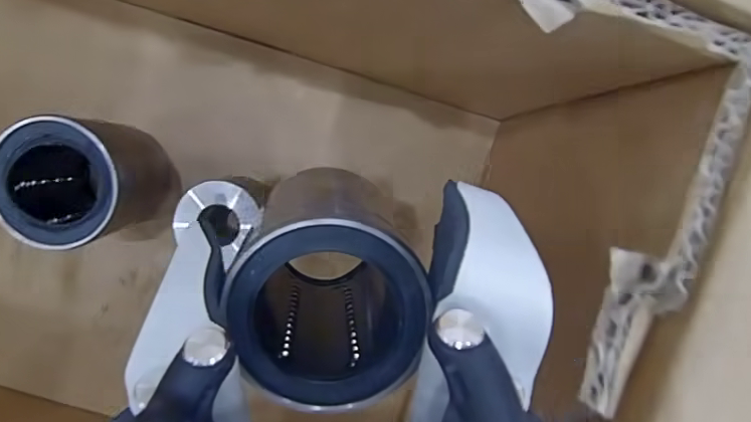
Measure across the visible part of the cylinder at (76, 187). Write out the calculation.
Physical size ≈ 4.8 cm
Endpoints: (69, 249), (85, 120)
Size in pixels = √((85 − 69)² + (249 − 120)²) = 130 px
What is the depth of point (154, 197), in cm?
22.4
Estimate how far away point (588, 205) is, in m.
0.147
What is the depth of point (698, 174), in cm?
10.5
